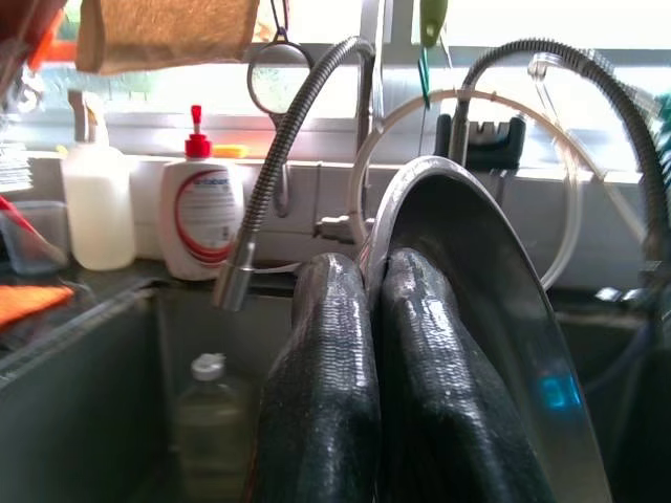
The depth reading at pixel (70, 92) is 405 millimeters.
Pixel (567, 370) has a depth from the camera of 207 millimeters.
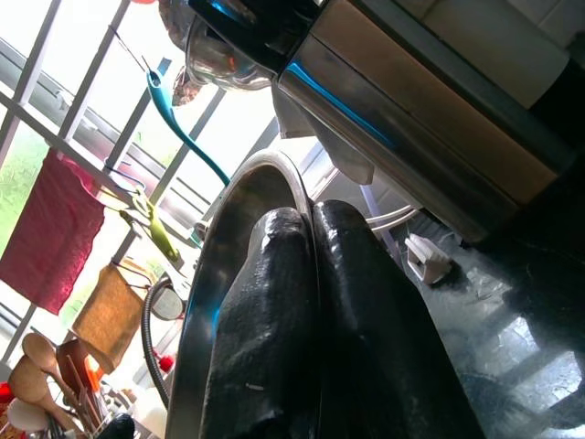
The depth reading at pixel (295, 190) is 131 millimeters.
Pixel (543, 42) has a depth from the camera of 319 millimeters.
